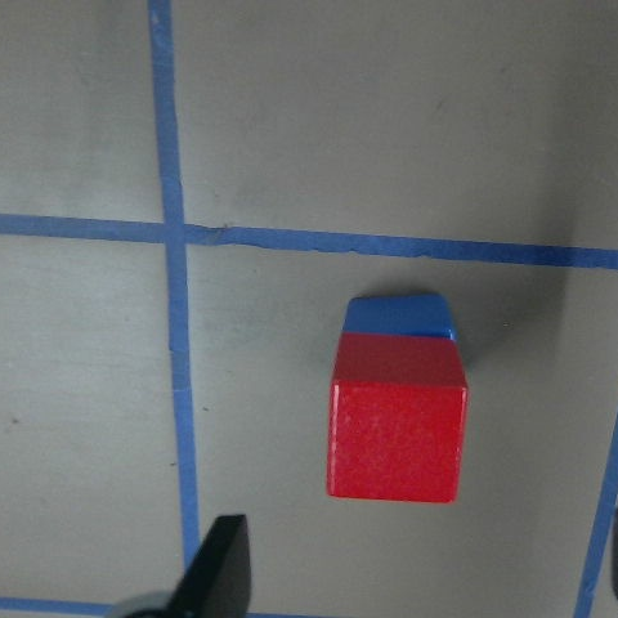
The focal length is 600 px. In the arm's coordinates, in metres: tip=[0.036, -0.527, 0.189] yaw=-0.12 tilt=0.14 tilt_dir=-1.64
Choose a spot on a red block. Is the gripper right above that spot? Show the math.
Red block: at (398, 386)
Going straight down, the gripper lands at: (412, 415)
Error right in the image ~ -0.005 m
Error up in the image ~ 0.011 m
Image right, in the arm's axes = (cos(yaw), sin(yaw)) = (cos(-0.12), sin(-0.12)) = (0.993, -0.120)
Image up, in the arm's axes = (-sin(yaw), cos(yaw)) = (0.120, 0.993)
Move = error right * image right + error up * image up = -0.005 * (0.993, -0.120) + 0.011 * (0.120, 0.993) = (-0.004, 0.012) m
Goal = tip + move = (0.036, -0.527) + (-0.004, 0.012) = (0.032, -0.515) m
Length of the move = sqrt((-0.004)**2 + 0.012**2) = 0.013 m
Lined up (within 0.02 m)? 0.013 < 0.02, so yes
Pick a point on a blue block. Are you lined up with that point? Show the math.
Blue block: at (415, 316)
Going straight down, the gripper lands at: (412, 415)
Error right in the image ~ 0.006 m
Error up in the image ~ 0.018 m
Image right, in the arm's axes = (cos(yaw), sin(yaw)) = (cos(-0.12), sin(-0.12)) = (0.993, -0.120)
Image up, in the arm's axes = (-sin(yaw), cos(yaw)) = (0.120, 0.993)
Move = error right * image right + error up * image up = 0.006 * (0.993, -0.120) + 0.018 * (0.120, 0.993) = (0.008, 0.017) m
Goal = tip + move = (0.036, -0.527) + (0.008, 0.017) = (0.044, -0.510) m
Length of the move = sqrt(0.008**2 + 0.017**2) = 0.019 m
Lined up (within 0.02 m)? 0.019 < 0.02, so yes
